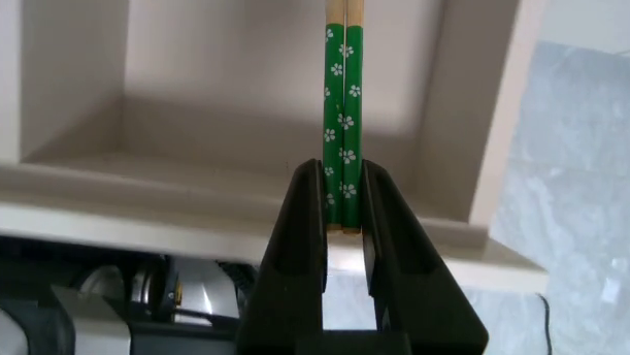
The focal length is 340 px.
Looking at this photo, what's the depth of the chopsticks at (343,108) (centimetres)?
roughly 13.4 cm
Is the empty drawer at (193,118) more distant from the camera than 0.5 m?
no
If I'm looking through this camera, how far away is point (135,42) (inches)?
roughly 13.8 in
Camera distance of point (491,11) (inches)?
roughly 10.5 in
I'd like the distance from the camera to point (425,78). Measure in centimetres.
roughly 37.8 cm
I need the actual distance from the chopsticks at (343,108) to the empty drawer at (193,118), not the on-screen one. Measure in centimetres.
roughly 28.6 cm
